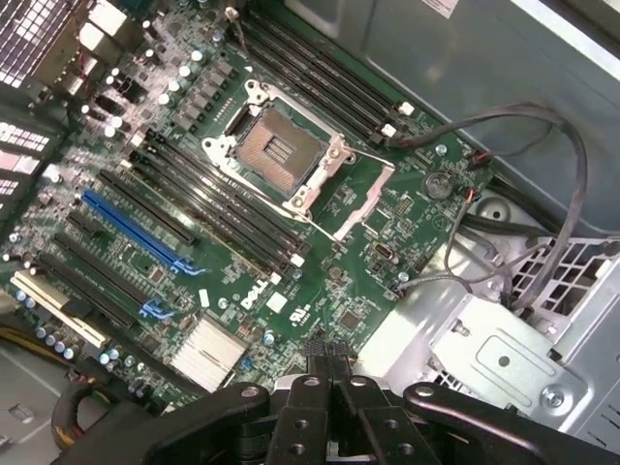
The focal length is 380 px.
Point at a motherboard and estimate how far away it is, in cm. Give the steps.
Pixel: (225, 217)
Edge pixels: (116, 374), (347, 54)
Size in the image = sqrt((347 - 116)**2 + (374 - 54)**2) = 395 px
Real size ~ 30.7 cm
Depth = focal length * real size / size in the image = 380 * 30.7 / 395 = 29.5 cm
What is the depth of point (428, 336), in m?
0.303
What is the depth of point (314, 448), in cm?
7.4
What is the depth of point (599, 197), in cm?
24.3
